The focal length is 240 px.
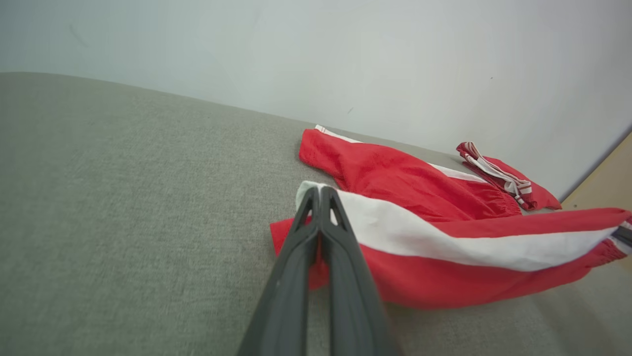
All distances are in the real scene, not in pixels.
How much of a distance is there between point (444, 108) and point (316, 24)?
424 millimetres

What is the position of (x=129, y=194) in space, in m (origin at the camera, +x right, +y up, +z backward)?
(-0.140, -0.004, -0.176)

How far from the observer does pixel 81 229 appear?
146 millimetres

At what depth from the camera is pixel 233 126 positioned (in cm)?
30.9

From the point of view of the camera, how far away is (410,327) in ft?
0.555

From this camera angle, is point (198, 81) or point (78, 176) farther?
point (198, 81)

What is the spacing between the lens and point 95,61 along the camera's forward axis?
430 millimetres

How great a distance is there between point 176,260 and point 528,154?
115.4 cm

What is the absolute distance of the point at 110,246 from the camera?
5.68 inches

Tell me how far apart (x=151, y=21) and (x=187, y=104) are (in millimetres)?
247

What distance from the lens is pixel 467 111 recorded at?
69.6 centimetres

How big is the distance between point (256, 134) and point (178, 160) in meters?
0.110

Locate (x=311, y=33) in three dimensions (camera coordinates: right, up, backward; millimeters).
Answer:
(-5, 325, -494)

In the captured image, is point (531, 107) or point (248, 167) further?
point (531, 107)

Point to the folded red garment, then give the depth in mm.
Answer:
(503, 178), 440 mm

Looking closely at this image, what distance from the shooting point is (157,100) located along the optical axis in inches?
12.23

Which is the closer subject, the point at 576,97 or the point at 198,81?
the point at 198,81

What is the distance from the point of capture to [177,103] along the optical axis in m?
0.320
